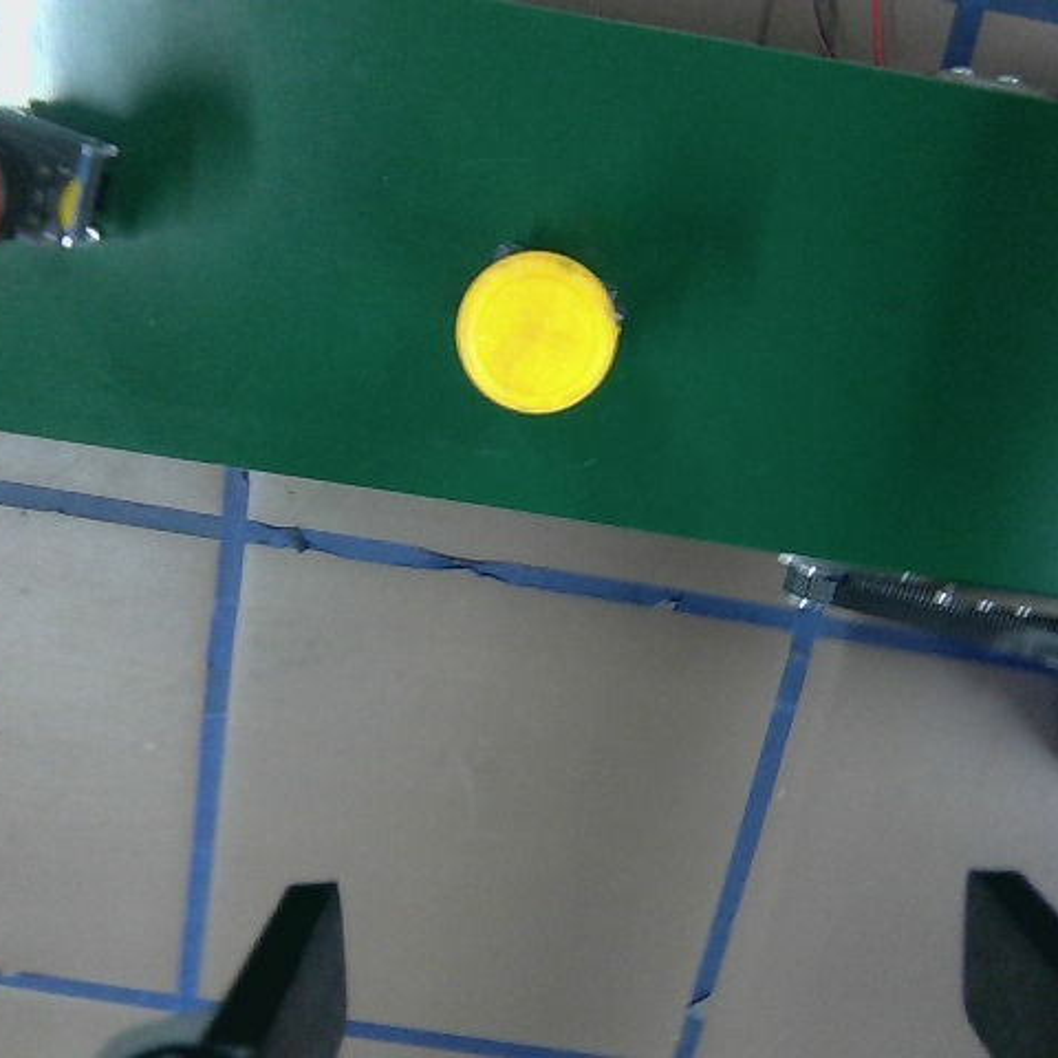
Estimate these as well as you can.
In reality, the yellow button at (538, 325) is 4.3 centimeters wide.
